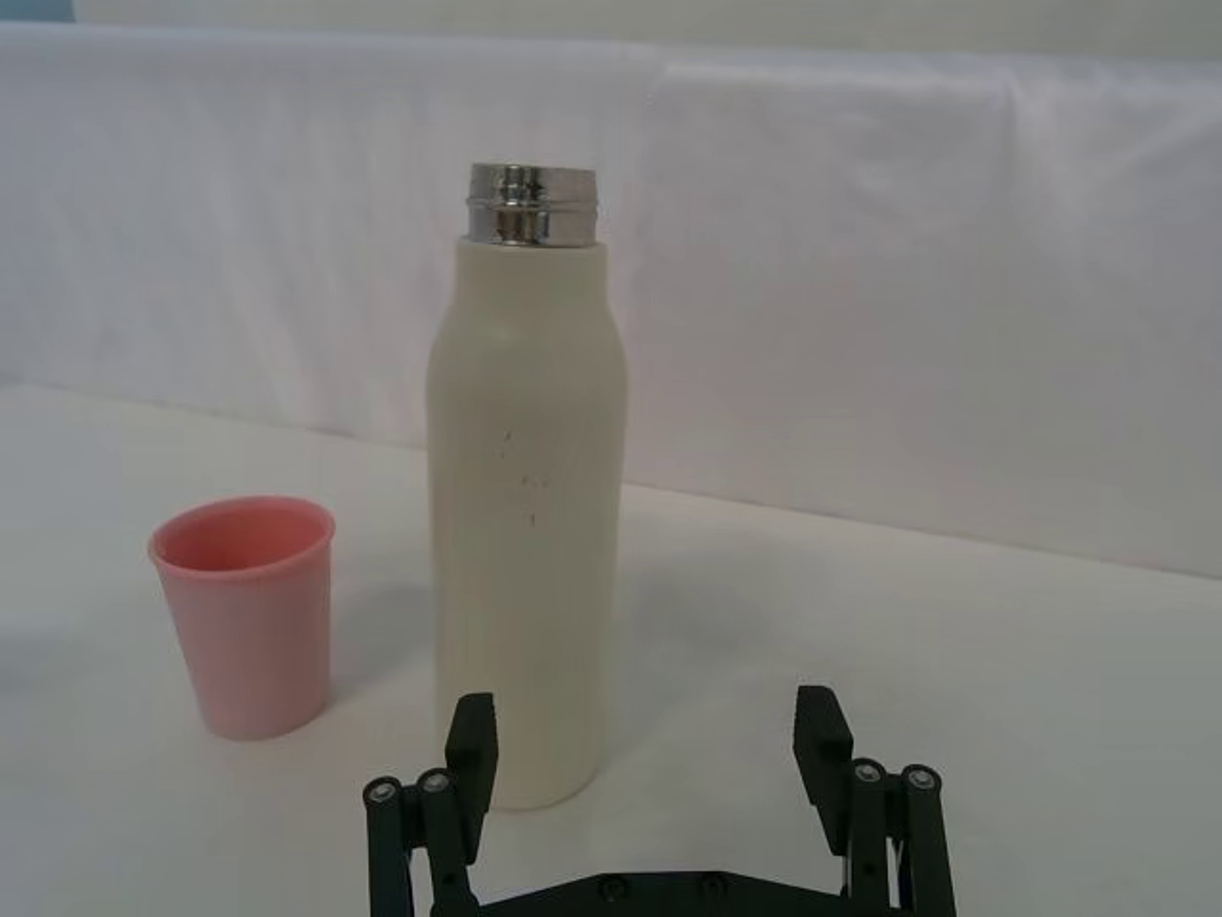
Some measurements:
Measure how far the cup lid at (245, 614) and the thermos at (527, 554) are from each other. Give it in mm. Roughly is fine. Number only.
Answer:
118
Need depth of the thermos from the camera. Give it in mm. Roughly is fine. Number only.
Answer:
241
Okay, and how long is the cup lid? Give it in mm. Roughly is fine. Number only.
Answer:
101
